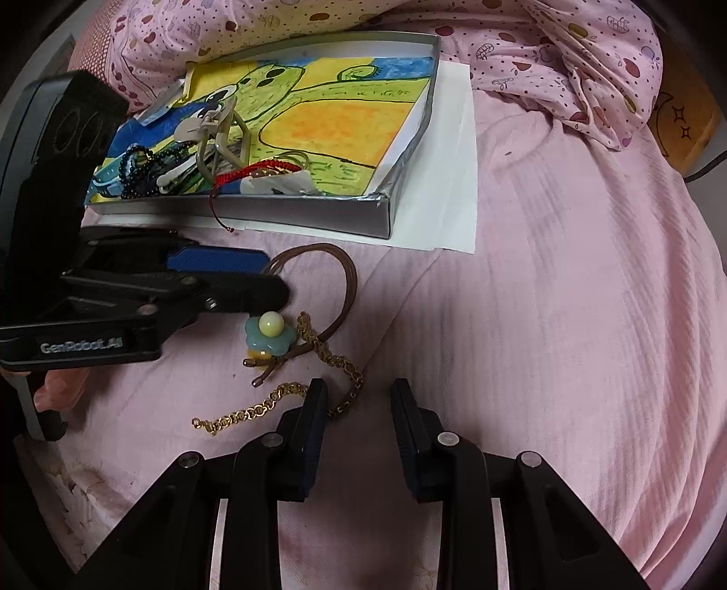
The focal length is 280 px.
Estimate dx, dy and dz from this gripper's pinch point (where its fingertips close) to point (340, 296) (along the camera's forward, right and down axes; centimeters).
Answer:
(0.2, -1.0, -4.6)

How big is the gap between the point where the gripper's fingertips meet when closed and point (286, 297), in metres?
0.06

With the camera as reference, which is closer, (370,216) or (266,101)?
(370,216)

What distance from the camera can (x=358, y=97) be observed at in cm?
17.8

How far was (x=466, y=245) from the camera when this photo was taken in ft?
0.42

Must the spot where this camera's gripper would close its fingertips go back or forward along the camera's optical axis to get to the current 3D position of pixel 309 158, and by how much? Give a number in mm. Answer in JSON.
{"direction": "forward", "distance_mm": 32}

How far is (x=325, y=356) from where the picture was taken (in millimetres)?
122

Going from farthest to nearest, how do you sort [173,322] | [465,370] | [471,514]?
[465,370] → [173,322] → [471,514]

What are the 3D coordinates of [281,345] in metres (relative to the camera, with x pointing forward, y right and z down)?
(0.120, -0.034, 0.013)

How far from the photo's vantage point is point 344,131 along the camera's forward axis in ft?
0.55

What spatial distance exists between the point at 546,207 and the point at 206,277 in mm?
180

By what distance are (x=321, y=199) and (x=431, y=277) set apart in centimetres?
6.1

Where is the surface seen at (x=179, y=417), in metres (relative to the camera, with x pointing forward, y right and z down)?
(0.120, -0.096, 0.054)

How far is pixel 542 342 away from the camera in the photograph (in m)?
0.11

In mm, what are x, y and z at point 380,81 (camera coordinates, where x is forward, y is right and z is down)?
(182, 19, -208)

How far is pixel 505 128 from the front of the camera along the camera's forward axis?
15.6cm

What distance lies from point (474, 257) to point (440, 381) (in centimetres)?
6.2

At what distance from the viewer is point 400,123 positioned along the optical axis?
162 mm

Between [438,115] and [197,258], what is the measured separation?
0.19 m

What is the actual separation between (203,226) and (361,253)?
112 mm

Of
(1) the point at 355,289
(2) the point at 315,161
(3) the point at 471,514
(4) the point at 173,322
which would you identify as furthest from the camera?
(2) the point at 315,161

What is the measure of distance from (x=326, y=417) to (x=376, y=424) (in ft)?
0.07

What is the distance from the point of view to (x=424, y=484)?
2.56 inches

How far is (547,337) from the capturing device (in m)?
0.11

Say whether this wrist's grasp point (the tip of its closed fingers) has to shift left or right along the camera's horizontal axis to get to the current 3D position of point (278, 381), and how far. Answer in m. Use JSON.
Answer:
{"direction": "left", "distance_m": 0.038}

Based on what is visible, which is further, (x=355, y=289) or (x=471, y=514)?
(x=355, y=289)
